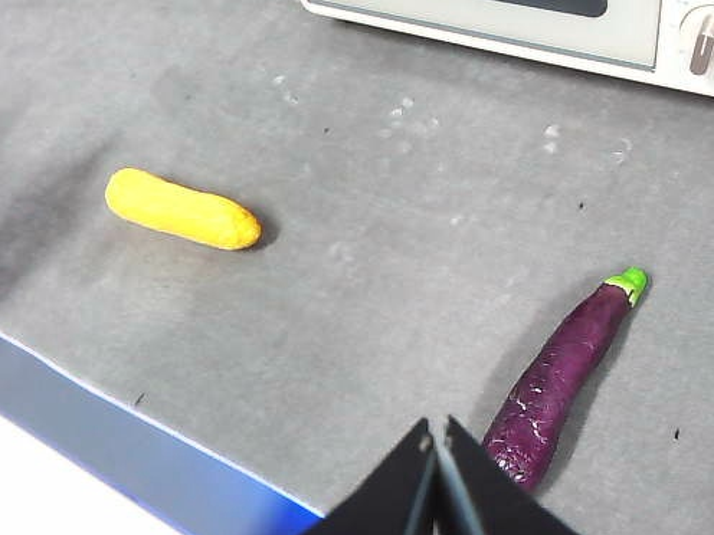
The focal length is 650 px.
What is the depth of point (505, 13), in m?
0.45
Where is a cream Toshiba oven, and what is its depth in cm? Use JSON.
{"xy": [696, 29], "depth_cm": 38.3}
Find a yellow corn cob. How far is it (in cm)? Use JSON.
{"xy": [143, 199], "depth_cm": 47.9}
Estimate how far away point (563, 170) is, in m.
0.46
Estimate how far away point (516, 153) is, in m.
0.47
